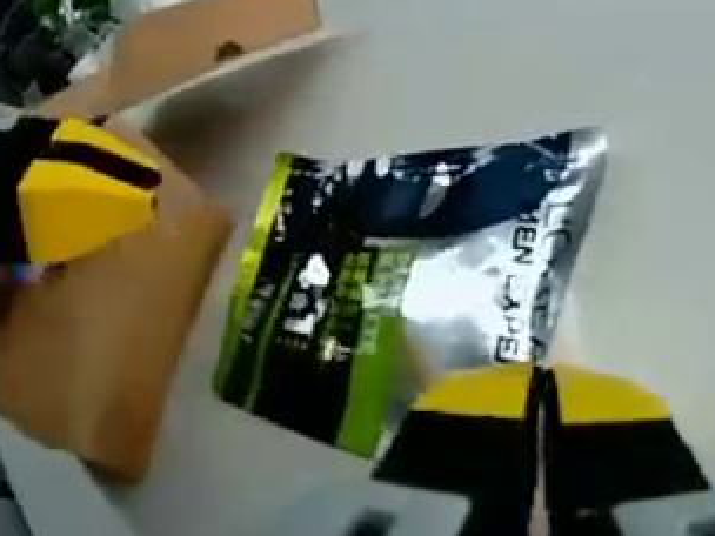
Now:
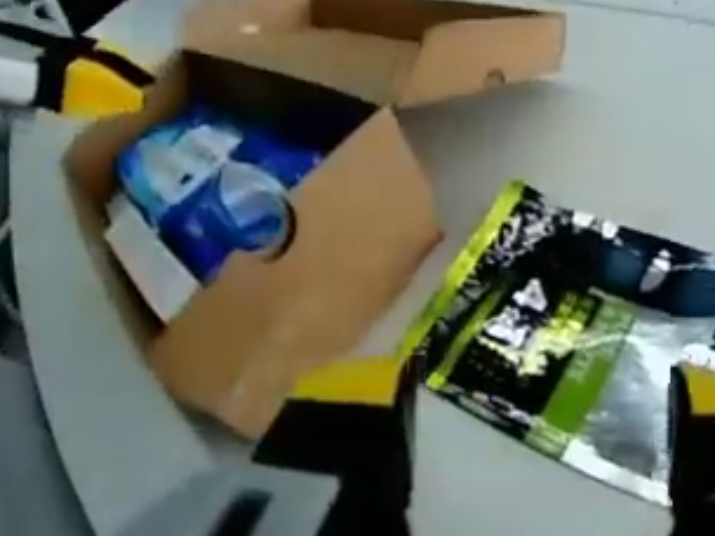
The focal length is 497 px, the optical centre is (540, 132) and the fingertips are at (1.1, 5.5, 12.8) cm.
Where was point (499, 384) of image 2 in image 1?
[302, 383]
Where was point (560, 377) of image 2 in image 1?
[354, 355]
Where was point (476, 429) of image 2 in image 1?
[289, 441]
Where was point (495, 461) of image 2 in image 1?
[312, 470]
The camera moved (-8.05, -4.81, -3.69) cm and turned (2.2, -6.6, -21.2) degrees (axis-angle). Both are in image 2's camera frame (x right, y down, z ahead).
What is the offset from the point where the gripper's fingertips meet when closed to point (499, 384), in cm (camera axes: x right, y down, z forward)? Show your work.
In image 1: (302, 383)
Lens distortion: too large to triangulate
Depth ≈ 19.4 cm
Right of the camera ≈ -1.8 cm
Down from the camera ≈ 10.8 cm
From the fingertips = (right, down, depth) − fingertips = (-1.8, 10.8, 19.4) − (1.1, 5.5, 12.8) = (-2.9, 5.3, 6.6) cm
Between the fingers? no
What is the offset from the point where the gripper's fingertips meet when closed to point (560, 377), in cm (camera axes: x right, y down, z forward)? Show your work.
In image 1: (354, 355)
Lens distortion: too large to triangulate
Depth ≈ 19.2 cm
Right of the camera ≈ 0.8 cm
Down from the camera ≈ 10.3 cm
From the fingertips = (right, down, depth) − fingertips = (0.8, 10.3, 19.2) − (1.1, 5.5, 12.8) = (-0.3, 4.8, 6.4) cm
Between the fingers? no
